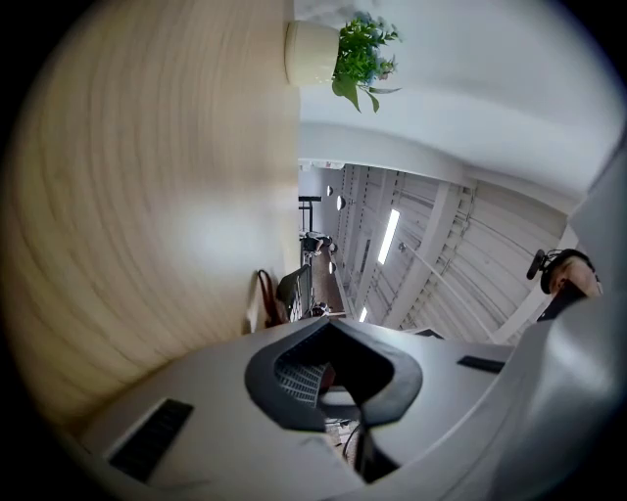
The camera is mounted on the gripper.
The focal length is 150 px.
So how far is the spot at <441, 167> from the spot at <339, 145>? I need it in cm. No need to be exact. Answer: 110
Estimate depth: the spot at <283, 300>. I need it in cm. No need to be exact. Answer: 16
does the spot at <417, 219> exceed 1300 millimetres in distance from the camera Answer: yes
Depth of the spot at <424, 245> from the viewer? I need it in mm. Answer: 2150
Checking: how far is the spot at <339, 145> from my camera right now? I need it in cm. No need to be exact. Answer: 105
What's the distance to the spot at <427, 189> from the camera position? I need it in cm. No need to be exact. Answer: 233
